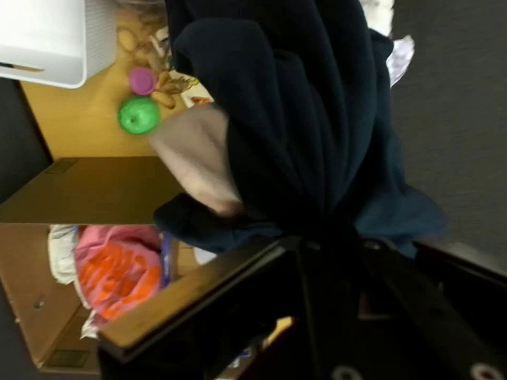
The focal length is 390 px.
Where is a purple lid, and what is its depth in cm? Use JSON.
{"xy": [142, 78], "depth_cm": 70.6}
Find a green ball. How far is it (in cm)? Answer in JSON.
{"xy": [140, 111], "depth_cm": 72.2}
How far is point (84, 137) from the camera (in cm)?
82.8
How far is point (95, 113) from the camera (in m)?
0.800
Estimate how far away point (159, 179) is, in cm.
74.9
